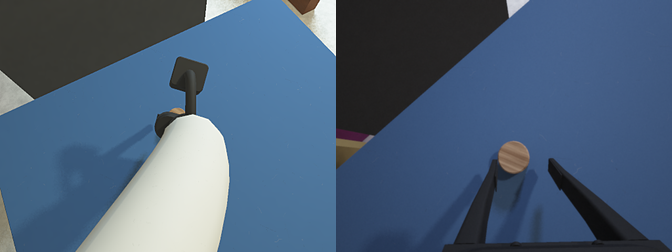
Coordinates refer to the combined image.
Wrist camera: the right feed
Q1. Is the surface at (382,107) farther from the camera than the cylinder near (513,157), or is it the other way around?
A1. The surface at (382,107)

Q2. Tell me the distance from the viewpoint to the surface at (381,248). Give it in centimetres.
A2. 18.4 cm

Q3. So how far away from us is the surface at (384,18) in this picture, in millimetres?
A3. 362 mm

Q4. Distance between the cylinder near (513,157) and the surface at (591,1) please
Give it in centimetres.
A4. 30.4 cm

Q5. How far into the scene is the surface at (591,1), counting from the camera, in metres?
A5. 0.236 m

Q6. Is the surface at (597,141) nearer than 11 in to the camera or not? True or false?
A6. True

